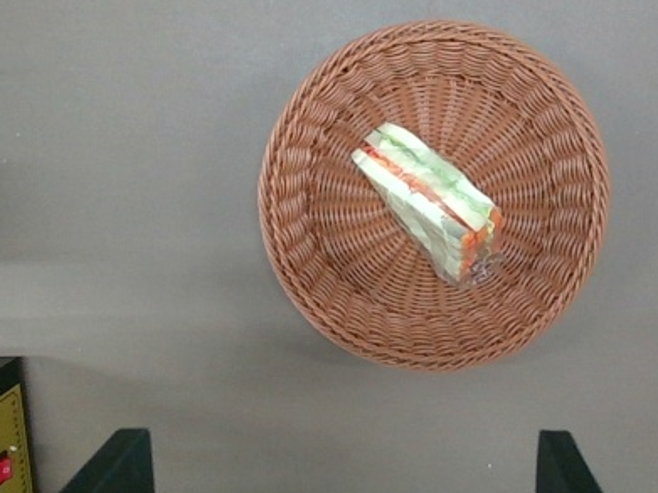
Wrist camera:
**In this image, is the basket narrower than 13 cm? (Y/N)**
N.

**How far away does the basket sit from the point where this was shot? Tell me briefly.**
Somewhere near 58.7 cm.

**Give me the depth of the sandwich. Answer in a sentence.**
It's roughly 50.1 cm from the lens.

